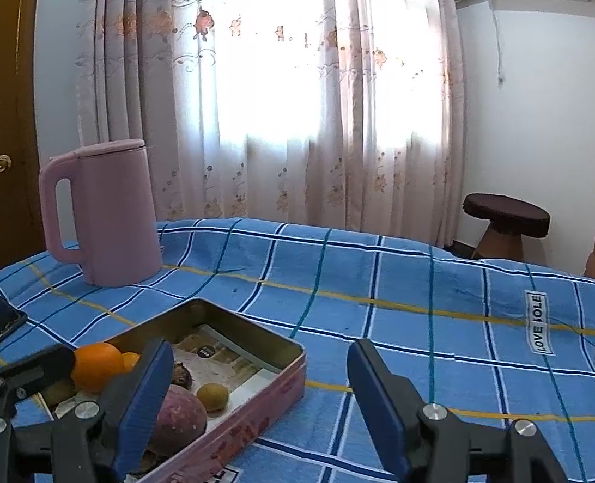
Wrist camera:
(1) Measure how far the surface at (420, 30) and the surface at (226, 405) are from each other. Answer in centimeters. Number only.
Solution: 226.2
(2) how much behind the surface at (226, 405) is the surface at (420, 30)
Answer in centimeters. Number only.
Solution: 147.0
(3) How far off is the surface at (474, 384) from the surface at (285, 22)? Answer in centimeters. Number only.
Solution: 138.5
